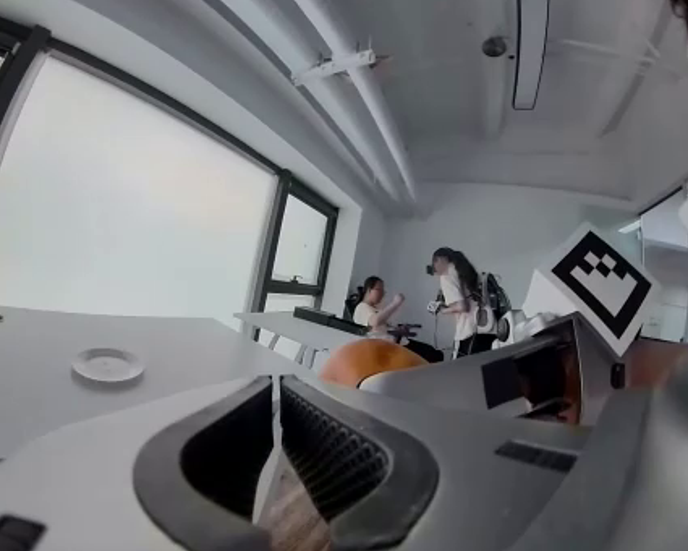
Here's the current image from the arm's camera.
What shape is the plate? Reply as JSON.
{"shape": "round"}
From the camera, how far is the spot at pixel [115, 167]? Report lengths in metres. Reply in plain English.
0.71 m or so.
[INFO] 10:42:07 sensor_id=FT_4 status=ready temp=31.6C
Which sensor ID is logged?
FT_4
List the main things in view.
Plate, table, orange object, two people, windows, black-and-white marker, gripper
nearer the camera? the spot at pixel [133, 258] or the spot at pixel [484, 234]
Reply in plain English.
The spot at pixel [133, 258] is closer to the camera.
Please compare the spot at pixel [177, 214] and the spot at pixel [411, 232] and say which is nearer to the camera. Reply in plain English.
Pretty sure it's the spot at pixel [177, 214].
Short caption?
Gripper's view of a white room with two people
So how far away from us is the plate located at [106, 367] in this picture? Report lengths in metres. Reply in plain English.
Roughly 0.33 m from the viewpoint.
